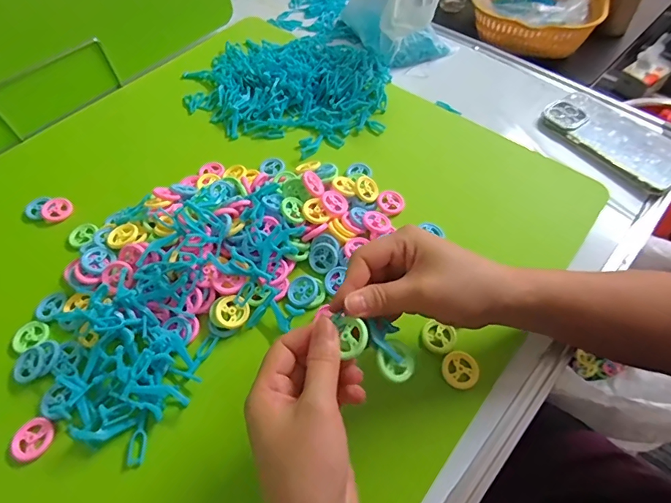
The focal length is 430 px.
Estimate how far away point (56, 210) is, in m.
0.478
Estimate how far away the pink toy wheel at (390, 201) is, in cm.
47.6
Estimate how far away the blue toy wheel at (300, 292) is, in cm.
41.1
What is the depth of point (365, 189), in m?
0.473
